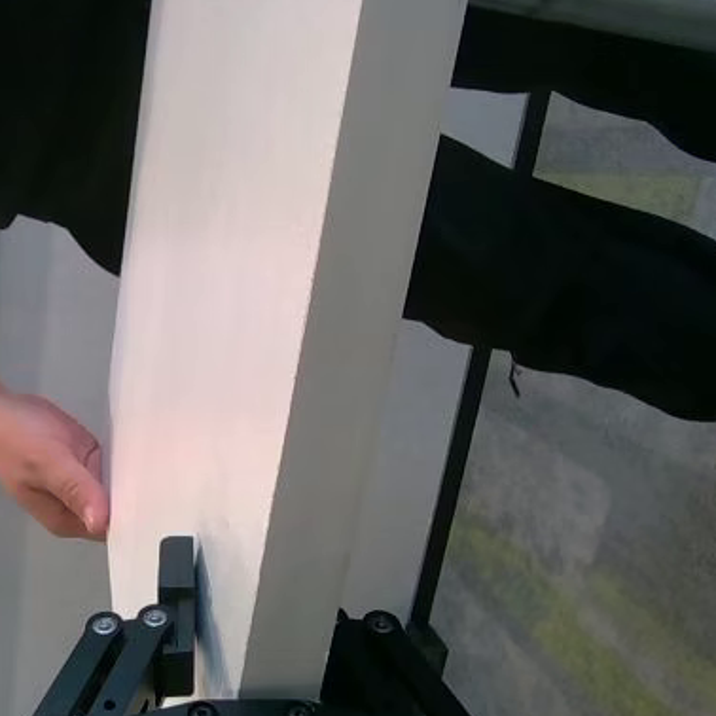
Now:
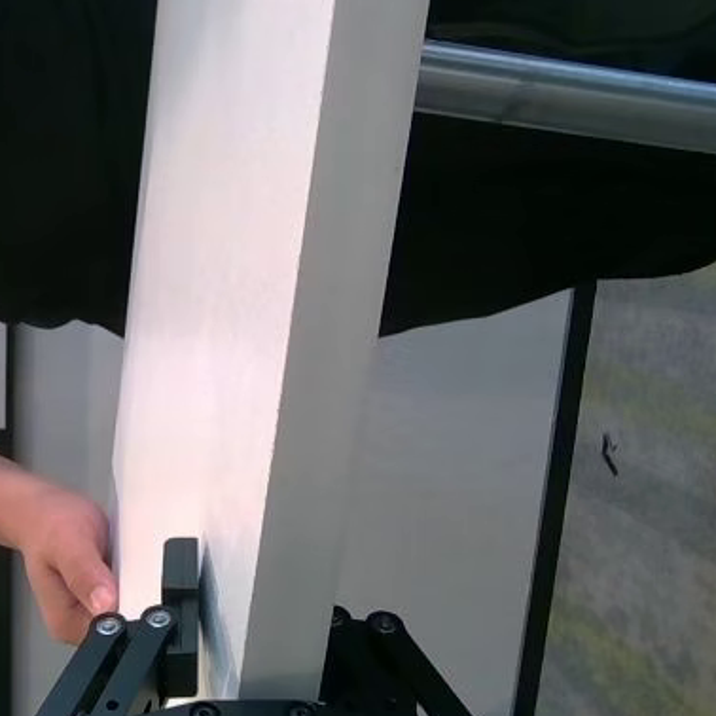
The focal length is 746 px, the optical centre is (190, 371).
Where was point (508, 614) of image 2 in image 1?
[416, 522]
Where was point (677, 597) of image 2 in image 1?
[555, 500]
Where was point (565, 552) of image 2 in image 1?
[470, 467]
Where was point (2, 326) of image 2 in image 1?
out of view
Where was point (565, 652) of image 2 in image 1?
[461, 555]
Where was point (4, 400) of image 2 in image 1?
out of view
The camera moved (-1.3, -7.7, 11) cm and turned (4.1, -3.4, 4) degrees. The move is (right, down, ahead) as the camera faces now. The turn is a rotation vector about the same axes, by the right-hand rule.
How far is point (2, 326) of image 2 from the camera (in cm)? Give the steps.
In image 1: out of view, so can't triangulate
Estimated depth ~ 121.8 cm
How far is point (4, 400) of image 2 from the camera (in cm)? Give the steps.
In image 1: out of view, so can't triangulate
Estimated depth ~ 124.3 cm
